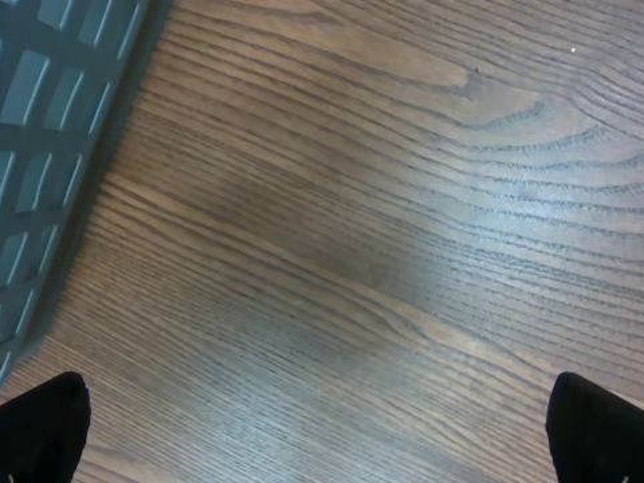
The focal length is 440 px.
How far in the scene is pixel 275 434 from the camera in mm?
258

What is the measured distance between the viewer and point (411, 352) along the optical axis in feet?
0.798

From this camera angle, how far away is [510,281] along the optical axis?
0.233 meters

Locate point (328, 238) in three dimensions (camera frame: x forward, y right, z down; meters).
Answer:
(0.241, 0.003, -0.002)

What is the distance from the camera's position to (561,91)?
0.220 m

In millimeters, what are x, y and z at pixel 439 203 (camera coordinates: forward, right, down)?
(232, 62, -20)

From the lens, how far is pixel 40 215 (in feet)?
0.642

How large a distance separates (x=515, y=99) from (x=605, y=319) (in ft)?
0.407

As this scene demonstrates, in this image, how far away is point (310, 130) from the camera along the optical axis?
235 mm

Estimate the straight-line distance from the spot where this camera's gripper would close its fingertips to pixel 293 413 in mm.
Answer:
175

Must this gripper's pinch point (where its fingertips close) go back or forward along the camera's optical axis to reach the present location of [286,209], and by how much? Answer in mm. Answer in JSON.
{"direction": "forward", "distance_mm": 146}

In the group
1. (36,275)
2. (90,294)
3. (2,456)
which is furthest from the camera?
(90,294)

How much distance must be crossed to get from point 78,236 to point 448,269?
0.694 ft

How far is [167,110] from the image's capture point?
0.795 ft

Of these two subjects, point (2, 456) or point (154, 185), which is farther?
point (154, 185)

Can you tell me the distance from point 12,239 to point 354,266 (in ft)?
0.531

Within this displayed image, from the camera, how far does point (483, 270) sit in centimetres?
23.4

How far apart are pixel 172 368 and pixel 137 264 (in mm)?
66

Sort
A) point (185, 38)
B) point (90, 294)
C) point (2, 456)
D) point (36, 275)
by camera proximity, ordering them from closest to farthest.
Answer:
point (2, 456) < point (36, 275) < point (185, 38) < point (90, 294)

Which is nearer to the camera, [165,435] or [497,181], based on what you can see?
[497,181]

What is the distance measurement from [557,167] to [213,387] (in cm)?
22.6

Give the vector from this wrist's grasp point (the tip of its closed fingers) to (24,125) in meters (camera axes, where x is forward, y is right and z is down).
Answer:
(0.062, -0.107, -0.077)

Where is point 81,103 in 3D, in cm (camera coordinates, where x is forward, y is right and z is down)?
(18.7, -10.5, -6.0)

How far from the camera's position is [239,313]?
252 millimetres

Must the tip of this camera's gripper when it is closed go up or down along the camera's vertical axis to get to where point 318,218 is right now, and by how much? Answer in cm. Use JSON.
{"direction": "up", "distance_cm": 4.7}

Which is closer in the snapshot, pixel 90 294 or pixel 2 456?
pixel 2 456

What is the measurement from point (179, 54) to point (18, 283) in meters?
0.144
